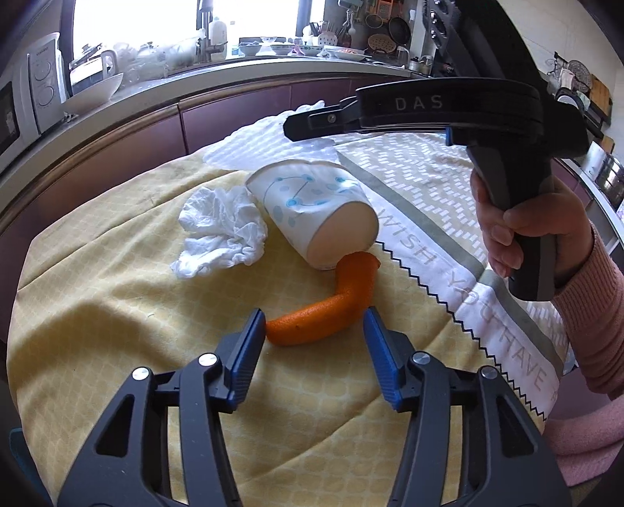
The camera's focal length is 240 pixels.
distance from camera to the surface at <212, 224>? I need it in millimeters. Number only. 163
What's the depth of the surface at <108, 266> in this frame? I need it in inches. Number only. 5.4
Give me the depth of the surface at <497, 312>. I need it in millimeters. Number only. 147
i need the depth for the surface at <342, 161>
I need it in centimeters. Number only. 26.6
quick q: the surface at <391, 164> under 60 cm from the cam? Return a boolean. True
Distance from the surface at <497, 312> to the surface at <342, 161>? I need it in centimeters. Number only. 22.5
